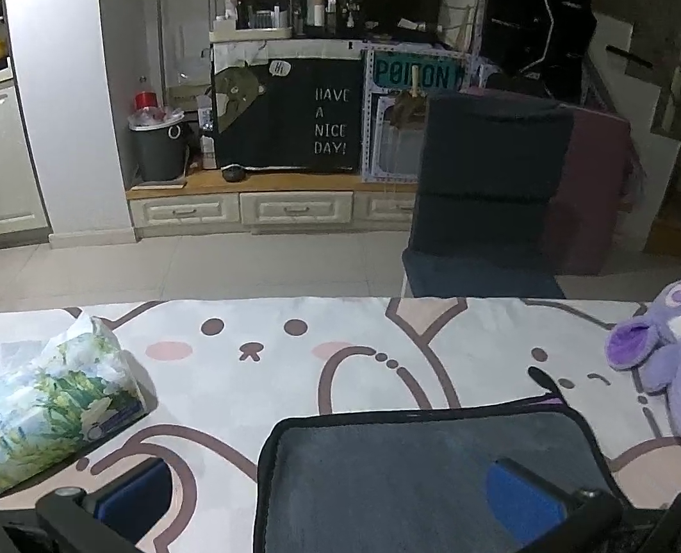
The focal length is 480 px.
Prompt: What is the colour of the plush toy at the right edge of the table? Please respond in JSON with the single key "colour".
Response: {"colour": "purple"}

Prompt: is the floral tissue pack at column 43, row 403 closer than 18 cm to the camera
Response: No

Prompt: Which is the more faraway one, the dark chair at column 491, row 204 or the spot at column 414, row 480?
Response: dark chair

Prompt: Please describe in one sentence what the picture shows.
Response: The picture shows two gripper jaws above a table with a dark grey, black-edged item, a packet and a soft toy on it, with a chair and a low cabinet in the room beyond.

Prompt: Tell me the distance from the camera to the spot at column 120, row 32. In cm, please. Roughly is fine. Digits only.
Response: 169

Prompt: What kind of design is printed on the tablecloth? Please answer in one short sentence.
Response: The tablecloth is printed with cartoon animal faces outlined in brown.

